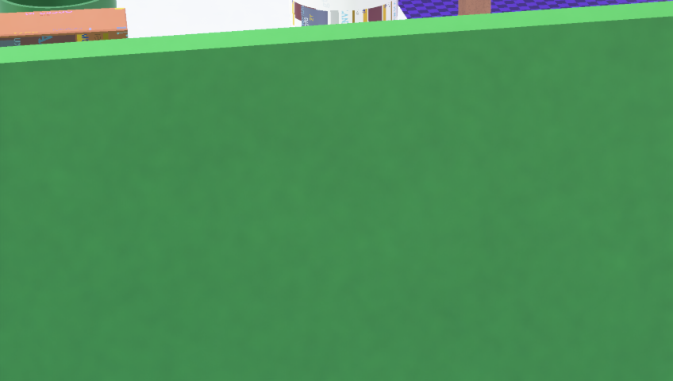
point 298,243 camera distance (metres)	0.96
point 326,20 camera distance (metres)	1.49
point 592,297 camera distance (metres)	0.99
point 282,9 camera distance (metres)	1.84
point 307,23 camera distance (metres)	1.50
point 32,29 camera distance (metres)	1.23
